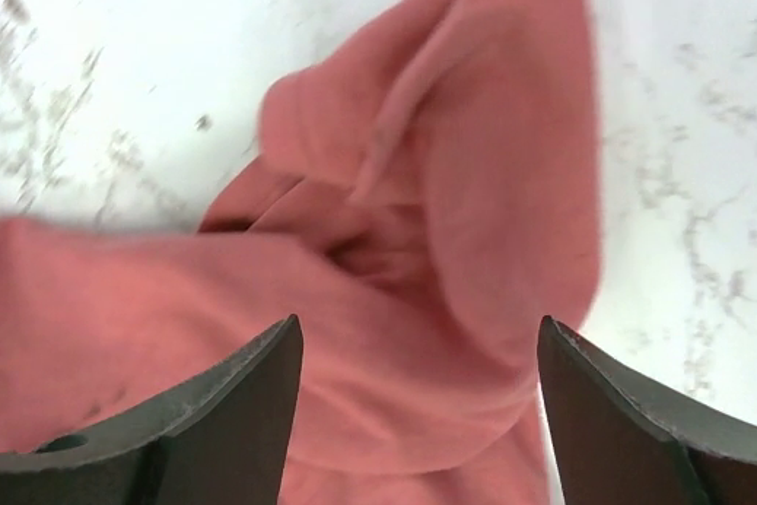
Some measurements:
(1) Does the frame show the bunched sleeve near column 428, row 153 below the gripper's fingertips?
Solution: no
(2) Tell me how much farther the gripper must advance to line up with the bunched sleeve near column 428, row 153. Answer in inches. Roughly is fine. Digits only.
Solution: 2
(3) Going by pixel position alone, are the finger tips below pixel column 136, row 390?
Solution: no
